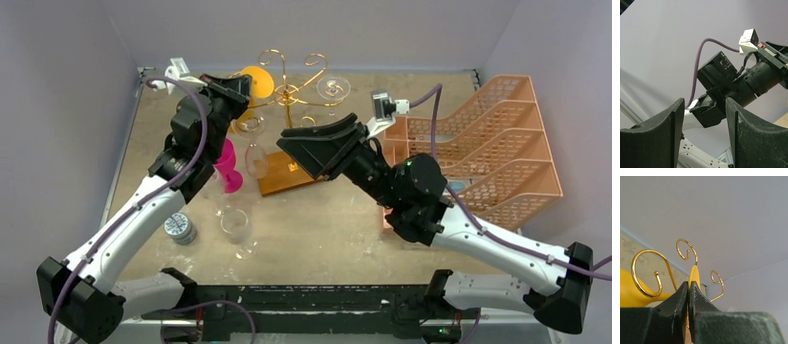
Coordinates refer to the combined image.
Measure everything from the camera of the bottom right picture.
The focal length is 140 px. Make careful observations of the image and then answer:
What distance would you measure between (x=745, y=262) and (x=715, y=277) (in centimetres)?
22.6

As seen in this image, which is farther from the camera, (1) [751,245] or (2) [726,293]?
(2) [726,293]

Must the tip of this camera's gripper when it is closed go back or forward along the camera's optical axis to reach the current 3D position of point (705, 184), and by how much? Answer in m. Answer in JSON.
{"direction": "forward", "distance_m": 0.302}

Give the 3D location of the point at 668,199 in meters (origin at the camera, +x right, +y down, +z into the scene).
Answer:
(-0.125, -0.215, 0.478)

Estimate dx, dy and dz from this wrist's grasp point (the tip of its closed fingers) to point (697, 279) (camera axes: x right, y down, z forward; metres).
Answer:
(0.007, -0.001, 0.026)

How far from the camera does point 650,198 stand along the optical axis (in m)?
0.467

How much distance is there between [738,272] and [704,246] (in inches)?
14.02

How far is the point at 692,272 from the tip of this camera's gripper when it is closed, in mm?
13

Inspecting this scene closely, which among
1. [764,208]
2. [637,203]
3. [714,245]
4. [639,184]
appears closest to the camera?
[639,184]

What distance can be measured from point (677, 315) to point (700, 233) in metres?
0.570

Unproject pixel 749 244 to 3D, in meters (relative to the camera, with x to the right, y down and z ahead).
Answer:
(0.229, -0.077, 0.701)

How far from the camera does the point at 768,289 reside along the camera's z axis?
0.797 meters

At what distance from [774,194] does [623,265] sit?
0.608 m

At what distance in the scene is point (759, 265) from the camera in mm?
862

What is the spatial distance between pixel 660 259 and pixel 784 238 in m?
0.628

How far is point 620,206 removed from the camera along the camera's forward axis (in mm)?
478

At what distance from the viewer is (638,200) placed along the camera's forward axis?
0.466 metres

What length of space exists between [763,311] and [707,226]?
55.0 centimetres

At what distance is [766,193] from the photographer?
0.493 metres

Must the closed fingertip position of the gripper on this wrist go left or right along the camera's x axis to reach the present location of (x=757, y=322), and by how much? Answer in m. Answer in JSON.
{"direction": "right", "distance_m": 0.028}

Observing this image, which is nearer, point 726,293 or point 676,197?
point 676,197

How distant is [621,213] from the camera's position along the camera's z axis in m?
0.498

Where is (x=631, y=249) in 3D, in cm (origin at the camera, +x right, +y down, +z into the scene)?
(-30.0, -4.1, 54.2)

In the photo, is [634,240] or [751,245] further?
[751,245]

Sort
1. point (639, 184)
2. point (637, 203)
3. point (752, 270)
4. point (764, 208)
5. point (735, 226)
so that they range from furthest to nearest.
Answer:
point (752, 270) → point (735, 226) → point (764, 208) → point (637, 203) → point (639, 184)

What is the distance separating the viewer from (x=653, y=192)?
452 mm

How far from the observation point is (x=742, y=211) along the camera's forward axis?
542 mm
